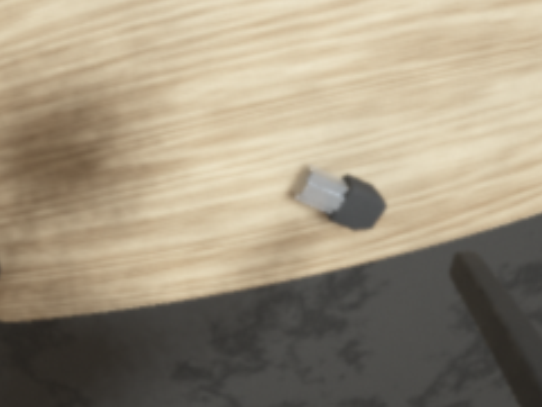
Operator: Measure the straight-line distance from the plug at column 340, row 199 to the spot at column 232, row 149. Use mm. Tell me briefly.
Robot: Just about 41 mm.
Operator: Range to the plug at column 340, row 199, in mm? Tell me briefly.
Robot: Estimated at 176 mm.
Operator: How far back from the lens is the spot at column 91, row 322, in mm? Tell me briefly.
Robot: Roughly 216 mm.
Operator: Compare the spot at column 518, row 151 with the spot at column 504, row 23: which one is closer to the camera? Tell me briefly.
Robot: It looks like the spot at column 504, row 23 is nearer.
